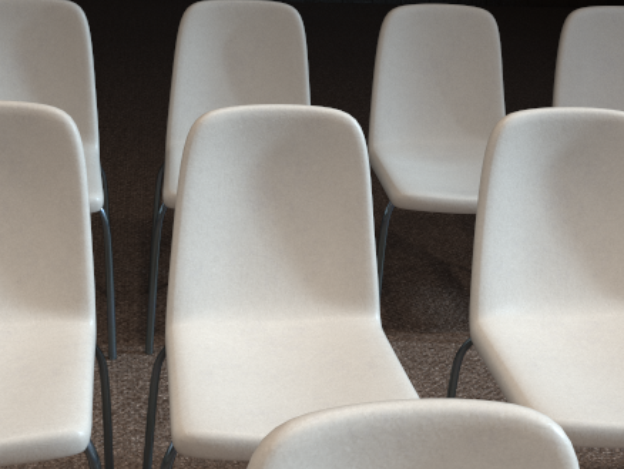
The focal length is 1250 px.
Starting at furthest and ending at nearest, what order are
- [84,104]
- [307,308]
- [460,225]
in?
1. [460,225]
2. [84,104]
3. [307,308]

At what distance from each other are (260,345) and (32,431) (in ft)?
1.73

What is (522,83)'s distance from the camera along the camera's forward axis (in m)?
6.70

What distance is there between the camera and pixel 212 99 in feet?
12.2

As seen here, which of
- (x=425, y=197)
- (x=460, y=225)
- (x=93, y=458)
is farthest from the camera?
(x=460, y=225)

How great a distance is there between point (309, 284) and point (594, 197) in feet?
2.09

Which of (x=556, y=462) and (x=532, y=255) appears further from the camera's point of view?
(x=532, y=255)

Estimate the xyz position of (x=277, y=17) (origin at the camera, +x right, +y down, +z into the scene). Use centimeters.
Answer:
(-10, -64, 367)

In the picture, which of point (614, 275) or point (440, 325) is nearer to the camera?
point (614, 275)

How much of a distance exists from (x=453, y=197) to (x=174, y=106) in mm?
879

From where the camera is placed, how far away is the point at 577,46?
3.85 m

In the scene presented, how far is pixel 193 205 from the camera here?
251 cm

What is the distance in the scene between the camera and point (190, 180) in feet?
8.20

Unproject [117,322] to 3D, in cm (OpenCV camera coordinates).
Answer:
(-55, 24, 367)

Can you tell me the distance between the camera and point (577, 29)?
151 inches

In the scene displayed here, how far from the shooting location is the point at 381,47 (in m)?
3.71

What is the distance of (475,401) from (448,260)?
286 centimetres

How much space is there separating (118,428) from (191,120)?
99 cm

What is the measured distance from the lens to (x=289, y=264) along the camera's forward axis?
8.54ft

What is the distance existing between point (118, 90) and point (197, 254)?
3.78m

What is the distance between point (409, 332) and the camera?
3686 millimetres

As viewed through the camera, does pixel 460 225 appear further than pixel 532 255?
Yes

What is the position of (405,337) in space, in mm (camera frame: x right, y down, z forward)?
(269, 288, 3659)
